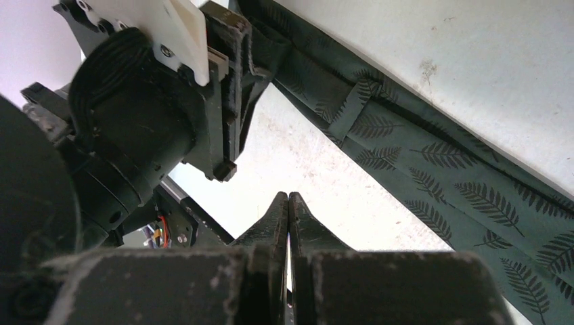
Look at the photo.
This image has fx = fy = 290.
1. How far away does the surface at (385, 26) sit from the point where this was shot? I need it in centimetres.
19.2cm
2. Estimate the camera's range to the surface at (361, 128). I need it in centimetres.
21.0cm
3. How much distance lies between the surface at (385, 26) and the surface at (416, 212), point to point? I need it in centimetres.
13.0cm
